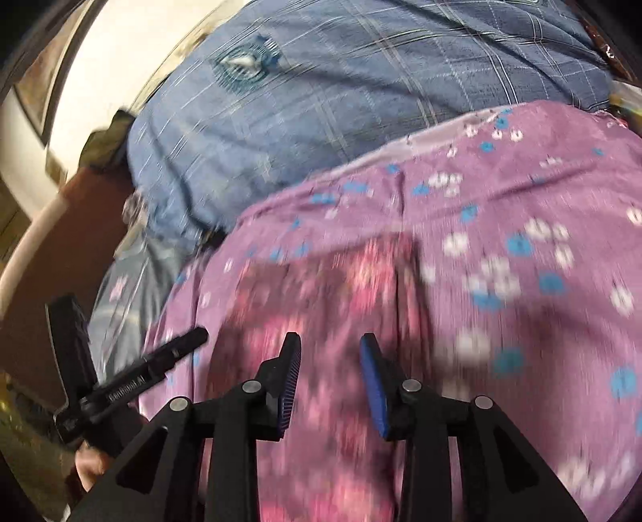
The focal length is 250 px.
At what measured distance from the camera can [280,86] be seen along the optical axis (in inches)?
12.90

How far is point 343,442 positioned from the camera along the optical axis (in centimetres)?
12.2

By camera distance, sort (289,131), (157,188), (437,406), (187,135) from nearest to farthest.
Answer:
(437,406) → (289,131) → (187,135) → (157,188)

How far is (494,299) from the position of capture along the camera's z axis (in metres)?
0.150

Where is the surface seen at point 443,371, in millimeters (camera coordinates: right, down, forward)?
(82, 67, 147)

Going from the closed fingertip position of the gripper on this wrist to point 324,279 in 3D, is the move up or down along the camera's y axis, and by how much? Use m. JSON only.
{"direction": "up", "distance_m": 0.032}

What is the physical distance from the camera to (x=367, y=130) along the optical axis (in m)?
0.337

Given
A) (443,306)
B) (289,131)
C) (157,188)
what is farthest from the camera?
(157,188)

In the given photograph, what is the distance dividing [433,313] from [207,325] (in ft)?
0.989

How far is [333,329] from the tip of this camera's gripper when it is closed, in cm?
4.7

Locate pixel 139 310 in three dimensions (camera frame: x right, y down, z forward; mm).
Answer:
(-410, 79, 426)

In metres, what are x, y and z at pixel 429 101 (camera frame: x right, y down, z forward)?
(0.156, -0.258, 0.276)

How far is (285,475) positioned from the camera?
13.0cm

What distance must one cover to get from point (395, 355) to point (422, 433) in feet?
0.292

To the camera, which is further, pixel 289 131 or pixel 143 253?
pixel 143 253

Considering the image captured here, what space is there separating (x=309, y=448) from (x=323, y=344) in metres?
0.075

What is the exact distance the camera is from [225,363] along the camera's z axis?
0.205 meters

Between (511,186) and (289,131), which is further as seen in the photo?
(289,131)

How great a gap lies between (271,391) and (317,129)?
0.395 m

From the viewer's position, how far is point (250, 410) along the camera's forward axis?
7.0cm

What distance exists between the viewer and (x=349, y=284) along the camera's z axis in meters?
0.196

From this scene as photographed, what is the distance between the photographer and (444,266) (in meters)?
0.189

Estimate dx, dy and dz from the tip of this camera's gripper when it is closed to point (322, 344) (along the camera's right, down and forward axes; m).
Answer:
(-0.003, 0.014, 0.042)

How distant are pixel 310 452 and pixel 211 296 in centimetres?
31.0

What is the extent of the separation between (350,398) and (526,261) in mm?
168

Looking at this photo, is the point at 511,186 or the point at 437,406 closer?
the point at 437,406

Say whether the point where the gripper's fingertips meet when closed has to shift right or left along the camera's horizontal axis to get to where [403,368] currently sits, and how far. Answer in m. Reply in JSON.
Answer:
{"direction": "right", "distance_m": 0.047}
